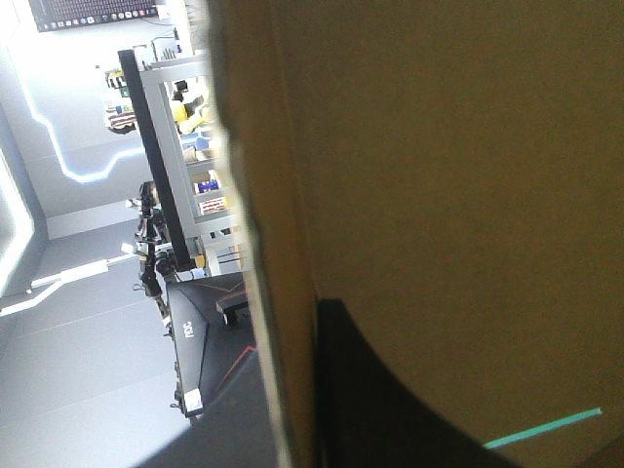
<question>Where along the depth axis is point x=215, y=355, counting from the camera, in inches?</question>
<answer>From where the picture was taken, point x=215, y=355 is about 61.1 inches away.</answer>
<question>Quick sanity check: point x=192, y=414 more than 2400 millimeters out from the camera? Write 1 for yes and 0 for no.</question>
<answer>0</answer>
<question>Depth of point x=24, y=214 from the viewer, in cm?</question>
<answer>The depth of point x=24, y=214 is 427.7 centimeters.</answer>
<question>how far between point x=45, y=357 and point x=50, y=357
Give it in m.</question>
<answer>The distance of point x=45, y=357 from point x=50, y=357 is about 0.037 meters.</answer>
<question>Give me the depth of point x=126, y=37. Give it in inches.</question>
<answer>In camera coordinates, point x=126, y=37 has a depth of 171.5 inches.</answer>
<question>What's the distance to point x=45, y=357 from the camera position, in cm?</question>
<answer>The camera sees point x=45, y=357 at a depth of 329.7 centimeters.</answer>
